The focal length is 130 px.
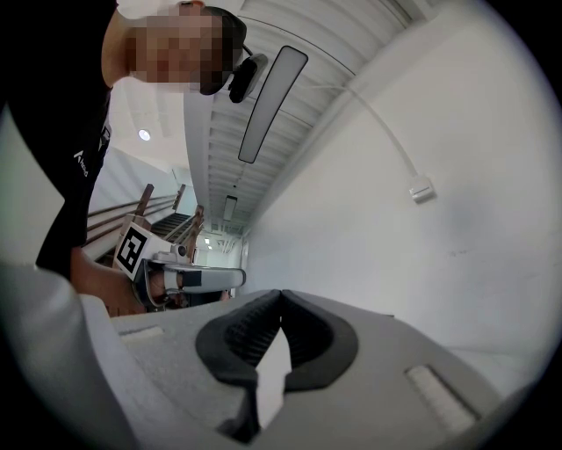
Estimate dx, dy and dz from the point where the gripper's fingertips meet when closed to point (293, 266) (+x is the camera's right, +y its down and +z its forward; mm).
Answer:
(120, 358, 1090)

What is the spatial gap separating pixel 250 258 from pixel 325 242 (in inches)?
88.16

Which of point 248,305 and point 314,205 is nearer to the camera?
point 248,305

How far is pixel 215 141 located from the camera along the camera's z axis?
5.159 feet

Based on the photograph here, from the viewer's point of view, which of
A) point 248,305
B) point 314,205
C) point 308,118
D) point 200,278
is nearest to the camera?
point 248,305

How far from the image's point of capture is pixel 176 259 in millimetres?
177

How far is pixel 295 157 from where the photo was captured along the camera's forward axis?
5.498 ft

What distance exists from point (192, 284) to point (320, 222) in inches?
36.68

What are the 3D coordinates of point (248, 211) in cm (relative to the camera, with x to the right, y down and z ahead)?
(-91.3, -30.6, 353.9)

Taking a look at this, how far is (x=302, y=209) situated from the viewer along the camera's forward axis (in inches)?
49.68

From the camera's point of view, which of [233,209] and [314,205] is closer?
[314,205]

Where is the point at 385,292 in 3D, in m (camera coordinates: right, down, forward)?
(0.449, 0.303, 0.450)

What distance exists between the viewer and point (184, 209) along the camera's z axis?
14.113 ft

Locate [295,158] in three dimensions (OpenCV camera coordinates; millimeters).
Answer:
(186, -856, 1668)

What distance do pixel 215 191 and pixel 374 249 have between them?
298.0cm

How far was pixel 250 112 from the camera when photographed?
122.9 cm

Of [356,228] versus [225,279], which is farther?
[356,228]

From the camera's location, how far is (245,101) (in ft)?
3.647

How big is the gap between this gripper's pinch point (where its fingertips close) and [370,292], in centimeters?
65.0

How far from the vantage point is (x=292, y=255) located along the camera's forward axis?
4.113 feet

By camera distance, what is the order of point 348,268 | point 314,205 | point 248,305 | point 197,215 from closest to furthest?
point 248,305 < point 348,268 < point 314,205 < point 197,215

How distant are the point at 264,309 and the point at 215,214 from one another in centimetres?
426.8

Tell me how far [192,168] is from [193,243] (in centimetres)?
159.4

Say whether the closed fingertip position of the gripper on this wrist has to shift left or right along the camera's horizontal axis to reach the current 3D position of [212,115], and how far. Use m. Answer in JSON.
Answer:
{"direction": "left", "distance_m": 0.828}

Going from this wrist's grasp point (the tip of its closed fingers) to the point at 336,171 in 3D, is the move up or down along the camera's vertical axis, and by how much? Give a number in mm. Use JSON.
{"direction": "up", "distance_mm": 431}

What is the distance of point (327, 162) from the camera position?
1033 millimetres

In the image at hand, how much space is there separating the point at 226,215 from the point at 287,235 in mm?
2161
